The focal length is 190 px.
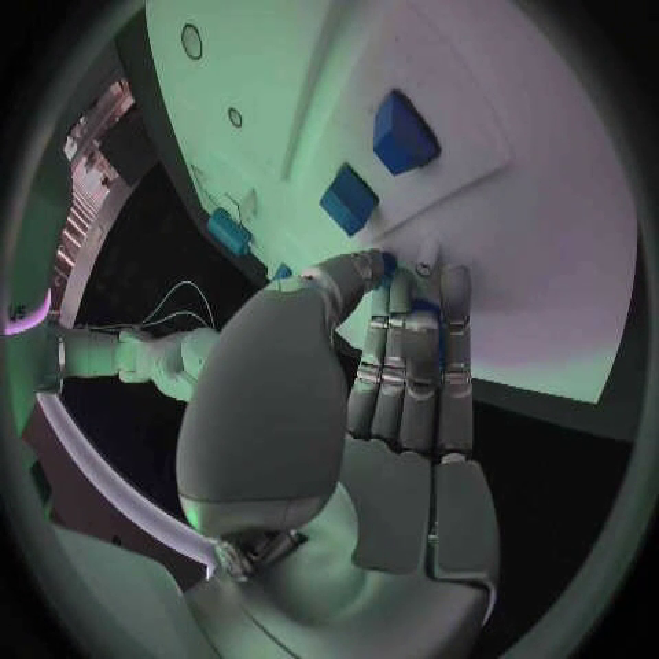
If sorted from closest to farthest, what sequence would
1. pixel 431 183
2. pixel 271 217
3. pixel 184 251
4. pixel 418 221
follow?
pixel 431 183, pixel 418 221, pixel 271 217, pixel 184 251

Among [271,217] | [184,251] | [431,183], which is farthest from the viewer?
[184,251]

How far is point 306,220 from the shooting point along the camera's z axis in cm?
13.3

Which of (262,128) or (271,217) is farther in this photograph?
(271,217)

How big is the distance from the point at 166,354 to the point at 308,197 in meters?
0.356

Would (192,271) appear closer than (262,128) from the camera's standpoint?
No

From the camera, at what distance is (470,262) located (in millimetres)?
77

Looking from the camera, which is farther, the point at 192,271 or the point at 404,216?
the point at 192,271

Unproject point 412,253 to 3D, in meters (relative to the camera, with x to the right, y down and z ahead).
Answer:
(0.047, -0.036, 0.099)

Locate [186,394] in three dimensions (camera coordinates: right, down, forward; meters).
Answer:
(-0.259, 0.092, 0.263)

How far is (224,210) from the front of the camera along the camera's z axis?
208mm

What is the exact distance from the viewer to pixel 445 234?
75 millimetres

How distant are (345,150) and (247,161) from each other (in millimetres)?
86

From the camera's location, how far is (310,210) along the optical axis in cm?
12.1

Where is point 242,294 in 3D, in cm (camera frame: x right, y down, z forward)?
(-32.8, -10.5, 63.2)

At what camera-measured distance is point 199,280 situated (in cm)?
53.4

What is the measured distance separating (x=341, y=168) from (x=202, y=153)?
156 millimetres

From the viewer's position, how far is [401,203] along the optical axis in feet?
0.239

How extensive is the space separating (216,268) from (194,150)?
0.505 metres

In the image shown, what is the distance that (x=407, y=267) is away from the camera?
110 millimetres

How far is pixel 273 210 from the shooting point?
0.495ft

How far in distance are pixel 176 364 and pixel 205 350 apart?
0.283 ft

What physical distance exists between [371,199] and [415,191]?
0.067 feet
